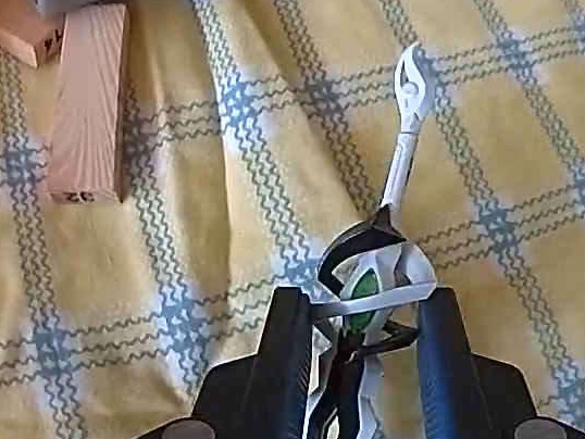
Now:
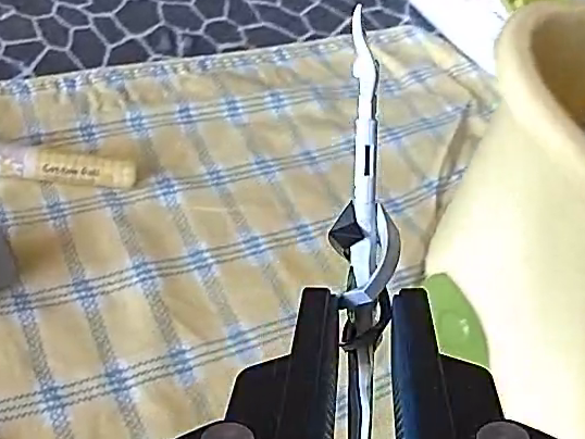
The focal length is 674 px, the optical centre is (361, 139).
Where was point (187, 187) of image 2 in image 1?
out of view
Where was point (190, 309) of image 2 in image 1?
out of view
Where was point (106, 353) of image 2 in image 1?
[492, 19]
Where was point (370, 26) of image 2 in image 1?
out of view
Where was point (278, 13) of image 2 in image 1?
out of view
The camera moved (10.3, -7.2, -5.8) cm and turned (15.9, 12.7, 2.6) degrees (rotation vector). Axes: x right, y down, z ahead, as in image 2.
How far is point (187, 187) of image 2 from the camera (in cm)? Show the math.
Same point in image 1: out of view, so can't triangulate
Estimated depth ≈ 34.2 cm
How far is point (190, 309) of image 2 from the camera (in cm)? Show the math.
Same point in image 1: out of view, so can't triangulate
Estimated depth ≈ 29.0 cm
